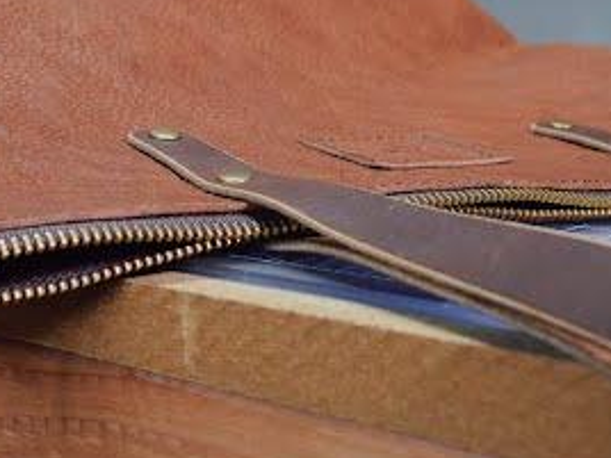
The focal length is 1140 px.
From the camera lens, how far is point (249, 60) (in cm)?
56

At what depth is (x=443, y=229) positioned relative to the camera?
0.33m

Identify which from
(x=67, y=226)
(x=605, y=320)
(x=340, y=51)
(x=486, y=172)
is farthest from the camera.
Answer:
(x=340, y=51)

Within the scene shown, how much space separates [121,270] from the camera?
13.7 inches

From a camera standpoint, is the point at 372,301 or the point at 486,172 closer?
the point at 372,301

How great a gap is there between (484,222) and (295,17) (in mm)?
322

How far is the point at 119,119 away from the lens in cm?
46

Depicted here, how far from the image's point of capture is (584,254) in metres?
0.30

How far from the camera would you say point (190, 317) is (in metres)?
0.34

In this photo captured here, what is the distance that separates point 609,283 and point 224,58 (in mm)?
301

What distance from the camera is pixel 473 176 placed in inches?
17.4

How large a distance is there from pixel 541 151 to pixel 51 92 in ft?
0.69

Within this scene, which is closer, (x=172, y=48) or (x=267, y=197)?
(x=267, y=197)

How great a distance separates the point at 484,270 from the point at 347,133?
21 cm

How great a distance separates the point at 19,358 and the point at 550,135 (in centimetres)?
27

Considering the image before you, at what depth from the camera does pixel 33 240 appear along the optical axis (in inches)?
13.3

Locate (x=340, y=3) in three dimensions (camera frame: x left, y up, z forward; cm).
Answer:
(-2, 13, 67)

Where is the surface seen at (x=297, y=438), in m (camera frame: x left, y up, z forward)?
(0.00, -0.06, 0.33)

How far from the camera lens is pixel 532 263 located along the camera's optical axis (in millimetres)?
302

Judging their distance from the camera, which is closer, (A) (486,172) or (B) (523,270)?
(B) (523,270)

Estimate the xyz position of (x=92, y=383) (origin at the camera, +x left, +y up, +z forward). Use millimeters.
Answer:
(68, -49, 362)

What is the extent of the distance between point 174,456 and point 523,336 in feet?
0.38

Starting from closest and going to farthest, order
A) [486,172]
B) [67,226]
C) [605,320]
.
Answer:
[605,320] < [67,226] < [486,172]
